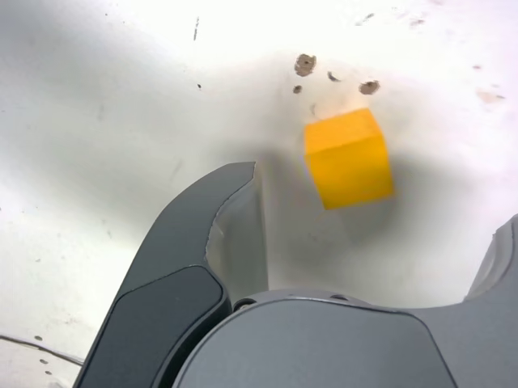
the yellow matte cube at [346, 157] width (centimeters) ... 4
